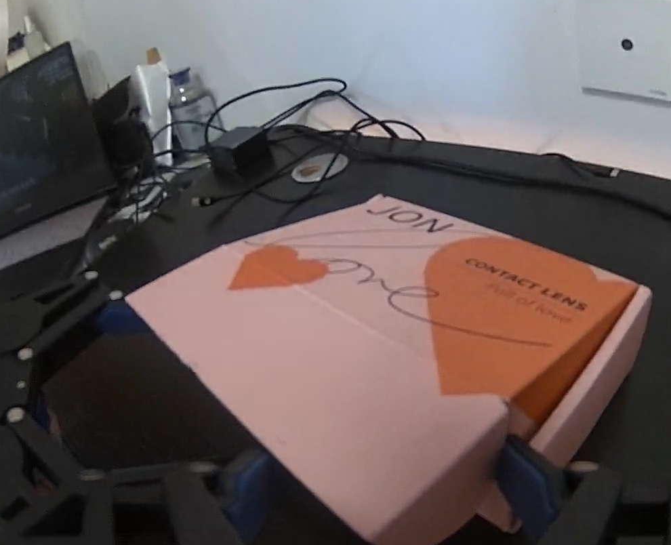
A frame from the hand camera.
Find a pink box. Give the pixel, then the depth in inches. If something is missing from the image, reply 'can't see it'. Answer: x=384, y=351, 6 inches
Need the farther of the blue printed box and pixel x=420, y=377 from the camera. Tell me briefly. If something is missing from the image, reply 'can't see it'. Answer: can't see it
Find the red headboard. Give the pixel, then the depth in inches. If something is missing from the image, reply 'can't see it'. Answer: can't see it
